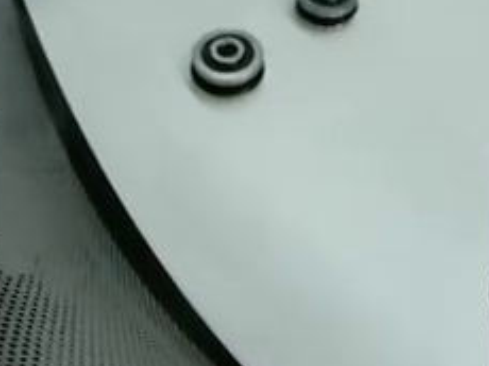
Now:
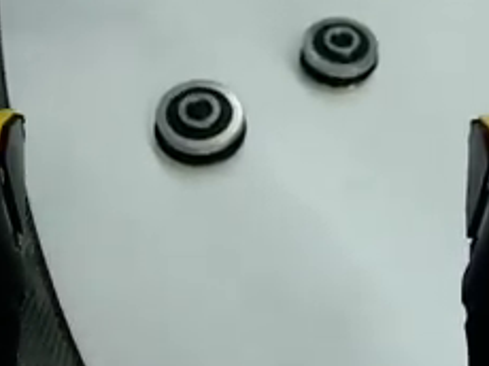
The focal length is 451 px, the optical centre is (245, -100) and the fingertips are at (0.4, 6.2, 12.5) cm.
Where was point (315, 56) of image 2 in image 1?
[308, 2]
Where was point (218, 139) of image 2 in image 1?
[245, 71]
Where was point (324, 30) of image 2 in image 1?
out of view
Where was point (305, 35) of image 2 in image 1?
out of view
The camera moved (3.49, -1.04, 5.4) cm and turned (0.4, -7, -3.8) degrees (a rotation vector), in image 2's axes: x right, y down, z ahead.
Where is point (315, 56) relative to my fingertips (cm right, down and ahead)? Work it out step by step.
Match in image 1: (308, 2)
Lens distortion: small
With the camera's turn undone = (308, 2) rotated by (-0.4, 7, 3.8) degrees = (358, 14)
Shift in x = 358 - 315 = 43 px
Pixels from centre = 358 - 245 = 113 px
Depth = (focal length * move right - pixels from centre * move ahead) / shift = (451 * 3.49 - 113 * 5.4) / 43 = (1573.99 - 610.2) / 43 = 963.79 / 43 = 22.4 cm
Right of the camera ≈ 3.7 cm
Down from the camera ≈ 8.1 cm
Offset = (right, down, depth) - fingertips = (3.7, 8.1, 22.4) - (0.4, 6.2, 12.5) = (3.3, 1.9, 9.9) cm
Between the fingers? no
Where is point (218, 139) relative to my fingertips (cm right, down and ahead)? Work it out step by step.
Match in image 1: (245, 71)
Lens distortion: significant, but it mostly cancels in the depth
With the camera's turn undone = (245, 71) rotated by (-0.4, 7, 3.8) degrees = (289, 77)
Shift in x = 289 - 218 = 71 px
Pixels from centre = 289 - 245 = 44 px
Depth = (focal length * move right - pixels from centre * move ahead) / shift = (451 * 3.49 - 44 * 5.4) / 71 = (1573.99 - 237.6) / 71 = 1336.39 / 71 = 18.8 cm
Right of the camera ≈ -1.2 cm
Down from the camera ≈ 11.1 cm
Offset = (right, down, depth) - fingertips = (-1.2, 11.1, 18.8) - (0.4, 6.2, 12.5) = (-1.6, 4.9, 6.3) cm
Between the fingers? no
